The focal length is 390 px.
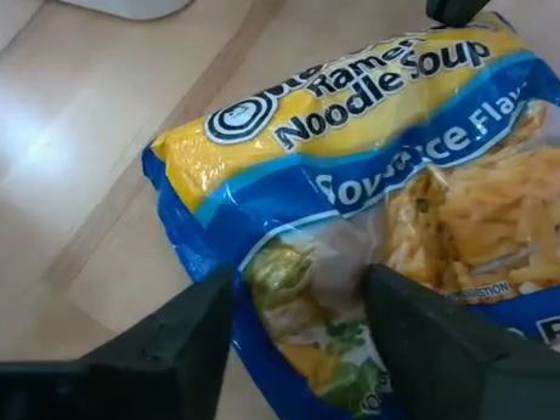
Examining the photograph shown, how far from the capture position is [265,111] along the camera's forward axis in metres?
0.11

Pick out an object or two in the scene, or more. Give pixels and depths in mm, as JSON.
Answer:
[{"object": "blue packet", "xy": [396, 183], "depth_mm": 105}]

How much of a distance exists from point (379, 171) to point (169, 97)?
0.10 m

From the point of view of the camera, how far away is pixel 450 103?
10.9 centimetres

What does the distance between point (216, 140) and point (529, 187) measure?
8.0cm

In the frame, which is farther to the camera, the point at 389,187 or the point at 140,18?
the point at 140,18

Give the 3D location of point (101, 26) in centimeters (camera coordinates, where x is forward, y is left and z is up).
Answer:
(17.9, 8.3, 8.5)

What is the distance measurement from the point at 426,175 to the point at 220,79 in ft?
0.32

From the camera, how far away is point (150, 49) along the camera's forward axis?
0.561 ft

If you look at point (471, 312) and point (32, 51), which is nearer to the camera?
point (471, 312)

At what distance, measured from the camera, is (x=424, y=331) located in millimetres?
76

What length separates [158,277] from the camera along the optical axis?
0.13m

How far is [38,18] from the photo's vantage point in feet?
0.60

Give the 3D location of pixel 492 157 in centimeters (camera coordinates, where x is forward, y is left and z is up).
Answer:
(10.4, -5.5, 1.4)

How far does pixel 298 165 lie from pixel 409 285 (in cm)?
4.0

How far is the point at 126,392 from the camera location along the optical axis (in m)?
0.04

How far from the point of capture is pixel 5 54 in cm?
17.7

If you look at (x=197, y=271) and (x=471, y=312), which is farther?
(x=197, y=271)
